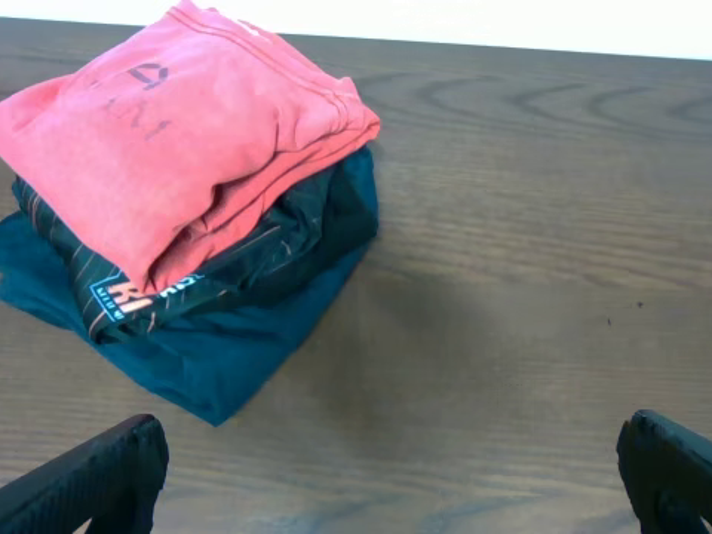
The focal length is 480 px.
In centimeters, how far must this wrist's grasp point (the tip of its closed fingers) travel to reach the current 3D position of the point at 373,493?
28.9

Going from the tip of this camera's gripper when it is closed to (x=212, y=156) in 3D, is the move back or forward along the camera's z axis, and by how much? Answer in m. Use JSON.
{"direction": "forward", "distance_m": 0.220}

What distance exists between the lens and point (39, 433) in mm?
380

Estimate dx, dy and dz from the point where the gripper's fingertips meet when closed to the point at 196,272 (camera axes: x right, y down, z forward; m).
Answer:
(-0.113, -0.030, 0.237)

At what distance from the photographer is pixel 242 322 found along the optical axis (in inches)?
14.67

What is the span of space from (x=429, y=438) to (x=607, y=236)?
0.884 ft

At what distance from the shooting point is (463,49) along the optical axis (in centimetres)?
60.8

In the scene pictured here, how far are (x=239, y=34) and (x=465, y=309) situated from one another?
0.287 meters

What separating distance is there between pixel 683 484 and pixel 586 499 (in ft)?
1.079

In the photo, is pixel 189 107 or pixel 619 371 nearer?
pixel 189 107

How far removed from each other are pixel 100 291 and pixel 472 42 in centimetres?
52.9

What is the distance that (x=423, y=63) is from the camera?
0.595 metres

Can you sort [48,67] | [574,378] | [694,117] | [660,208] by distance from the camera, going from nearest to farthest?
[574,378] → [660,208] → [694,117] → [48,67]

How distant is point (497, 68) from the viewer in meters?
0.589

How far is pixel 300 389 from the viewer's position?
15.46 inches

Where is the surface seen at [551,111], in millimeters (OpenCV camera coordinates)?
(230, -183, 550)

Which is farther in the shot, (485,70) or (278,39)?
(485,70)

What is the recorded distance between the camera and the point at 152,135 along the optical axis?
0.317 meters

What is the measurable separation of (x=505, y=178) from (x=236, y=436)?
0.357m

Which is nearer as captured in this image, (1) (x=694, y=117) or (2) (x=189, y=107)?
(2) (x=189, y=107)

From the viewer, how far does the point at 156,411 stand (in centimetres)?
38.5

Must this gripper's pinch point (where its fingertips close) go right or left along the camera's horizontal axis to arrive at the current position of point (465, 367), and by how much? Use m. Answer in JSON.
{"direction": "right", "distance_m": 0.085}

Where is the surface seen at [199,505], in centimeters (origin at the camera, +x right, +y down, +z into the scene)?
(-11.1, 17.0, 35.2)

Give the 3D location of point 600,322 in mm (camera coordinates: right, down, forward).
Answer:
(220, 50, 416)

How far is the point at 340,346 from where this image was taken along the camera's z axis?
410 mm

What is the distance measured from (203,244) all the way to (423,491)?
0.780 feet

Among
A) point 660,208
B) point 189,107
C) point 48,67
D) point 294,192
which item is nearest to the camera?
point 189,107
